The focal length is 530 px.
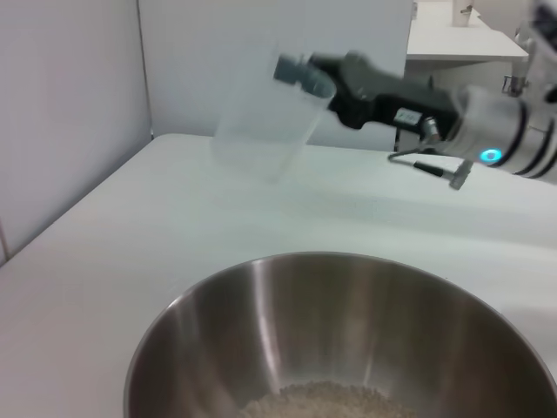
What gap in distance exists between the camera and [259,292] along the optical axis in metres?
0.38

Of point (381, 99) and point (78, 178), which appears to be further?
point (78, 178)

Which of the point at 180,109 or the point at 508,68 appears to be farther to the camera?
the point at 508,68

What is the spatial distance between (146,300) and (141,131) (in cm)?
42.3

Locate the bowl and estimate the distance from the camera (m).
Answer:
[262,331], 0.377 m

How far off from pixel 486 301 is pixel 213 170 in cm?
38.7

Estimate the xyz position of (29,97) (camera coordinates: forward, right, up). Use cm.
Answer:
(54.3, -24.7, 11.6)

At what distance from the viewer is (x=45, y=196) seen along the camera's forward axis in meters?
0.59

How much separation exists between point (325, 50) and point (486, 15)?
1.73 meters

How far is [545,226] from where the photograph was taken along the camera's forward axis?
0.59 m

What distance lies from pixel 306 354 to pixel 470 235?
27.4cm

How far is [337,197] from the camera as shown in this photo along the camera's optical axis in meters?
0.65

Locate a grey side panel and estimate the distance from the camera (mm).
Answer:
(70,113), 625 mm

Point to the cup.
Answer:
(262, 131)

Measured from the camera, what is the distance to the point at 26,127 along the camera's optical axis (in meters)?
0.55

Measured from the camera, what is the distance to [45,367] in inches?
15.89

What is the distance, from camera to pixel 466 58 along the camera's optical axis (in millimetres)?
1528

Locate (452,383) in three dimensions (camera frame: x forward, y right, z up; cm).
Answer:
(34.0, 11.5, -11.0)

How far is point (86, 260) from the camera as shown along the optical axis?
1.730ft

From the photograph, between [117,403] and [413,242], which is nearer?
[117,403]
